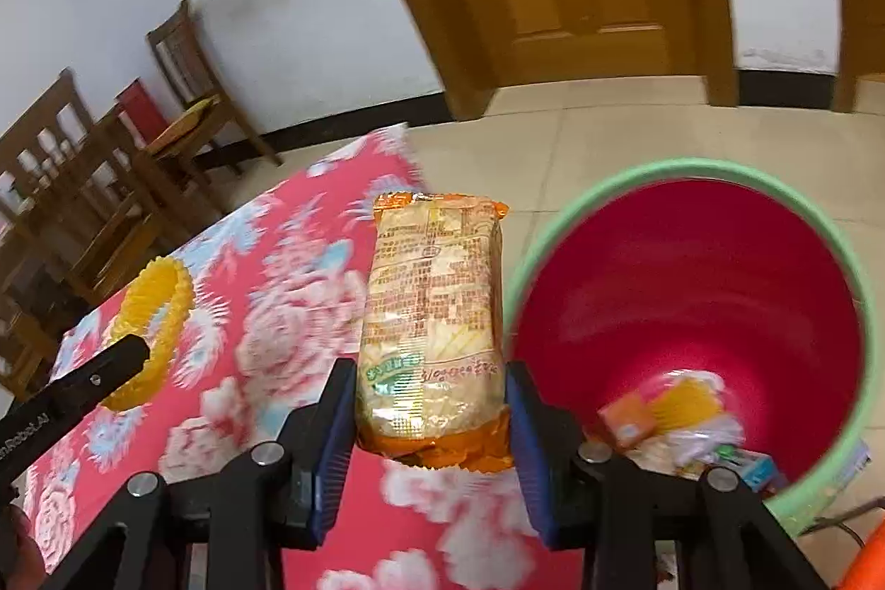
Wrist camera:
The width of the snack packet at pixel (429, 392) is 4 cm.
For the snack packet at pixel (429, 392) versus the small orange box at pixel (629, 421), closer to the camera is the snack packet.
